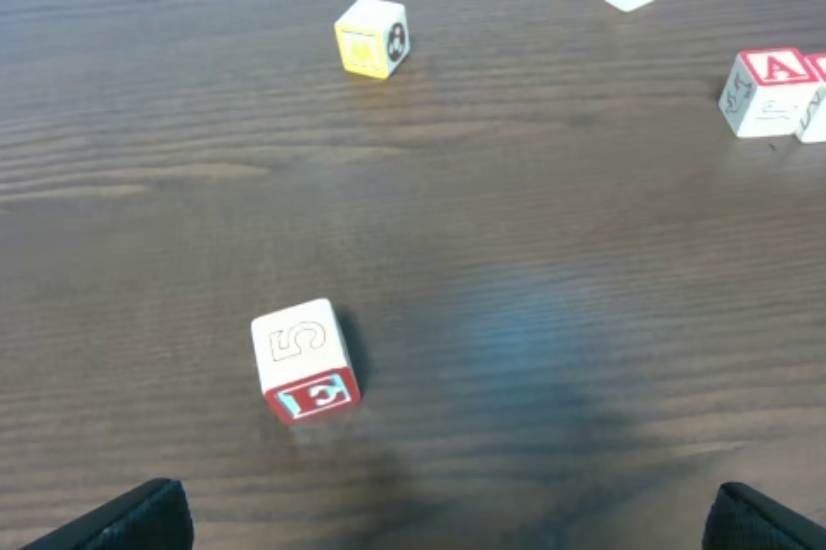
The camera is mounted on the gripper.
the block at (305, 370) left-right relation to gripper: Left
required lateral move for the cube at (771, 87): Right
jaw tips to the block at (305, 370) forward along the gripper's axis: 89 millimetres
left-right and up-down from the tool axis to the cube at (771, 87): 156 millimetres right, 52 millimetres up
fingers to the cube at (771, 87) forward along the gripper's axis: 212 millimetres
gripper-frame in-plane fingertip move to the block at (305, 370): 45 millimetres left, 28 millimetres down
